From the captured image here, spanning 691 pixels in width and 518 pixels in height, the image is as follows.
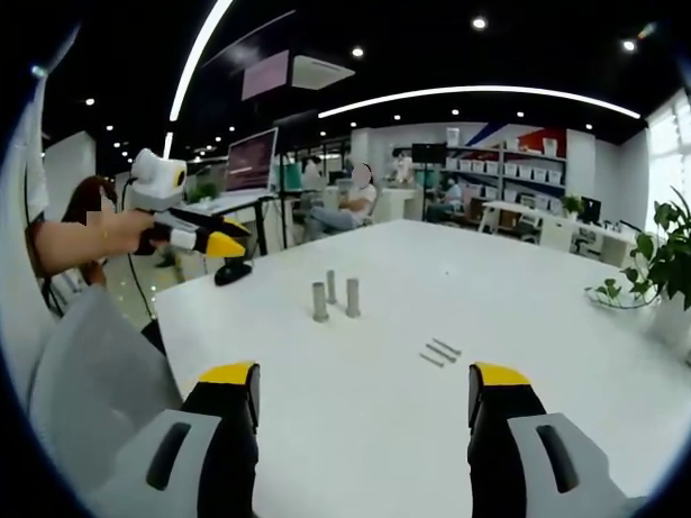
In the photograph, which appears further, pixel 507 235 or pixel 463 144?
pixel 463 144

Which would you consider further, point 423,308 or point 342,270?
point 342,270

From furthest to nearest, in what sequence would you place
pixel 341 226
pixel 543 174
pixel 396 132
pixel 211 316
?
pixel 396 132
pixel 543 174
pixel 341 226
pixel 211 316

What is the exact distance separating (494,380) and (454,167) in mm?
5759

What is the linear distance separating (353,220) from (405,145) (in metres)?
4.19

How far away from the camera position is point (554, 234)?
2007 millimetres

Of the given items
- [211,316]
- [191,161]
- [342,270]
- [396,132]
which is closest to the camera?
[211,316]

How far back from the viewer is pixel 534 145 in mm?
3513

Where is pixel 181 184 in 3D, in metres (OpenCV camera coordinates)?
(-0.227, -0.102, 0.259)

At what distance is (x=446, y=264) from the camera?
0.63 meters

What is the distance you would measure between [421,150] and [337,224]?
2443mm

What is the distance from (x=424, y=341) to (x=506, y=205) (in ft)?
11.38

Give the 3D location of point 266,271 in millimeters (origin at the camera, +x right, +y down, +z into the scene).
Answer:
(-208, 32, 605)

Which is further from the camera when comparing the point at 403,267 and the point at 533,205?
the point at 533,205

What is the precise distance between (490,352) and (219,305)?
1.637ft

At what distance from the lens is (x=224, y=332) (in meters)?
0.35

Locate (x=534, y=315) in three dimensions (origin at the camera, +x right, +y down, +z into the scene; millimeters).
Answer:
(372, 112, 352)

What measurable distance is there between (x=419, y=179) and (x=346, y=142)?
2776 mm

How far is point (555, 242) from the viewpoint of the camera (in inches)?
78.94

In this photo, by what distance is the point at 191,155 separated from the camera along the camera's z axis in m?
4.43

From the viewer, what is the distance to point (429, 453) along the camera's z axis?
0.522 feet

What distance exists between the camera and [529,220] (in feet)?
11.54

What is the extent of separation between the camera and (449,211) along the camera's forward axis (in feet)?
13.83
